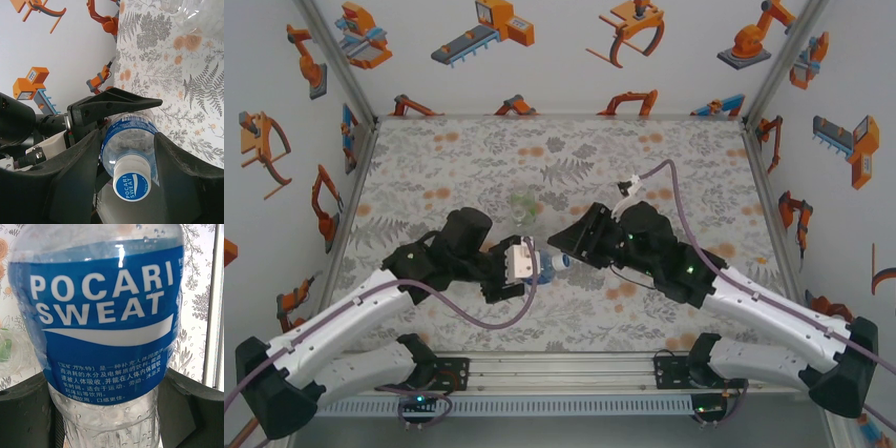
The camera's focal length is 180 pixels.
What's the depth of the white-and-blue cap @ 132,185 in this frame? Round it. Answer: 0.14 m
